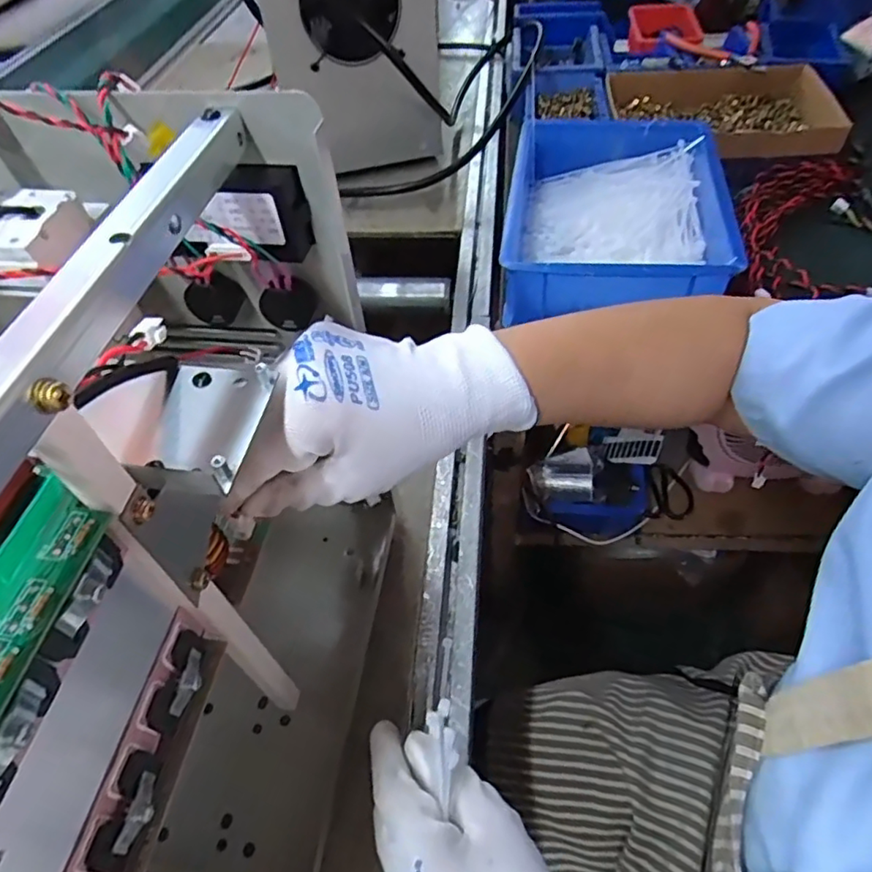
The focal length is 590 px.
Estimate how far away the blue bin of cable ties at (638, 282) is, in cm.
61.0
